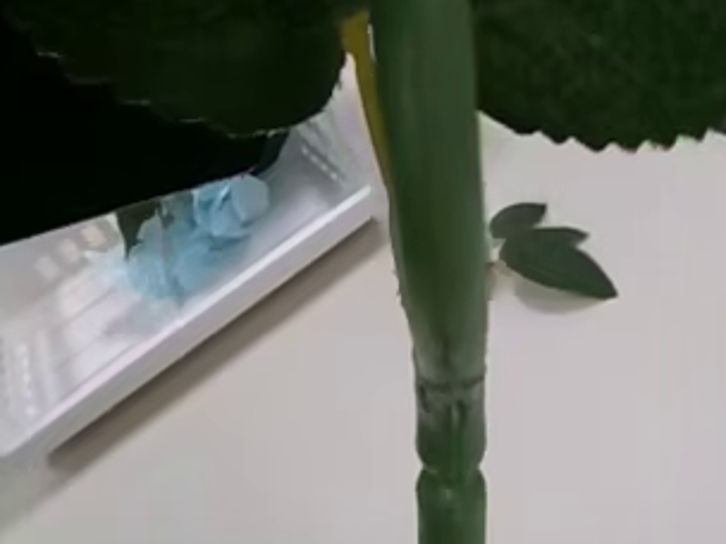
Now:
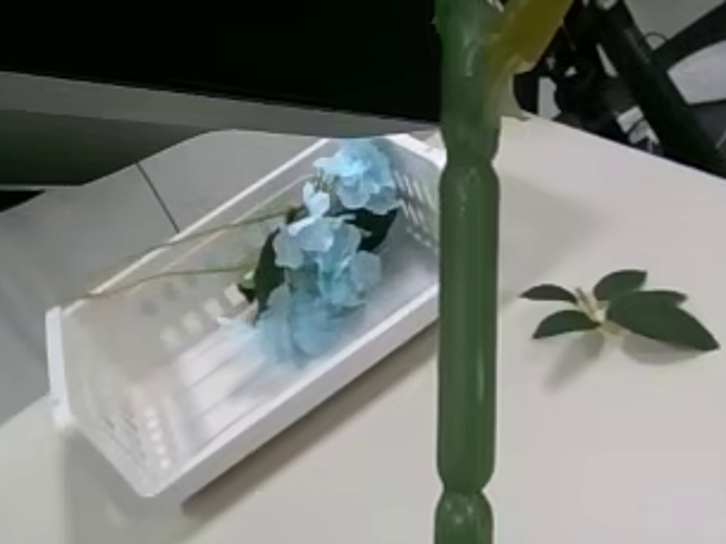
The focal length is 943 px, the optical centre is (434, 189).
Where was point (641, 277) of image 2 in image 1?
[540, 211]
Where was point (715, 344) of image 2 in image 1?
[613, 292]
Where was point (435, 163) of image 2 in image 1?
hidden
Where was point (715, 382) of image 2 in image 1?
[609, 336]
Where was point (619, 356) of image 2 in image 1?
[513, 302]
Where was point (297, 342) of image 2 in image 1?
[175, 277]
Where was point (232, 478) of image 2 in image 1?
[101, 428]
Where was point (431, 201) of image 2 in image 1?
[320, 122]
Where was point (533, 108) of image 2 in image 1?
hidden
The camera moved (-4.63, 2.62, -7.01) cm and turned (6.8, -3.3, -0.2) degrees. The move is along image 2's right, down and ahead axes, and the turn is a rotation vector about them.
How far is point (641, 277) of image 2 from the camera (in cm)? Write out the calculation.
In image 1: (540, 211)
Lens distortion: small
With the camera's turn undone = (540, 211) rotated by (-6.8, 3.3, 0.2) degrees = (597, 325)
Shift in y = 325 - 277 = 48 px
Pixels from centre = 325 - 189 = 136 px
Depth = (focal length × move down - pixels from centre × move ahead) / shift = (943 × 2.62 - 136 × (-7.01)) / 48 = (2470.66 - (-953.36)) / 48 = 3424.02 / 48 = 71.3 cm
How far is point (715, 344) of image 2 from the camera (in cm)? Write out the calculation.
In image 1: (613, 292)
Lens distortion: small
With the camera's turn undone = (613, 292) rotated by (-6.8, 3.3, 0.2) degrees = (674, 410)
Shift in y = 410 - 344 = 66 px
Pixels from centre = 410 - 189 = 221 px
Depth = (focal length × move down - pixels from centre × move ahead) / shift = (943 × 2.62 - 221 × (-7.01)) / 66 = (2470.66 - (-1549.21)) / 66 = 4019.87 / 66 = 60.9 cm
